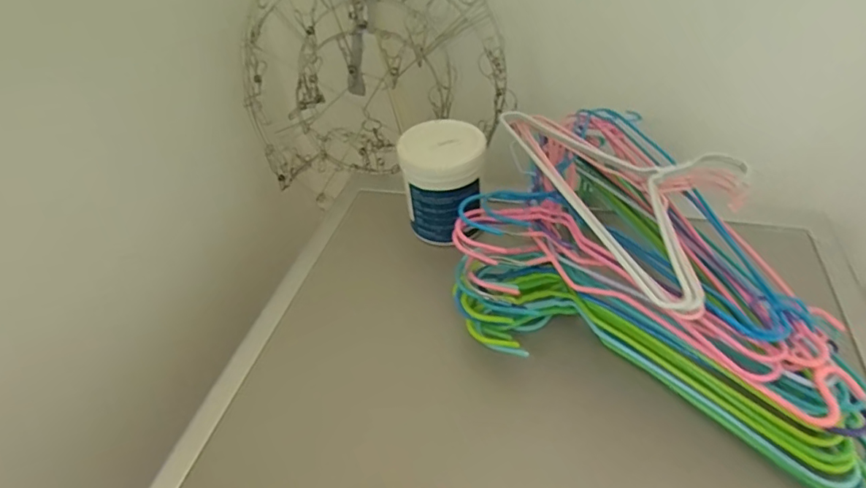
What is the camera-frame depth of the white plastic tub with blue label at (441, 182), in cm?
60.1
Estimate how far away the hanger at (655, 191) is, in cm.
47.4
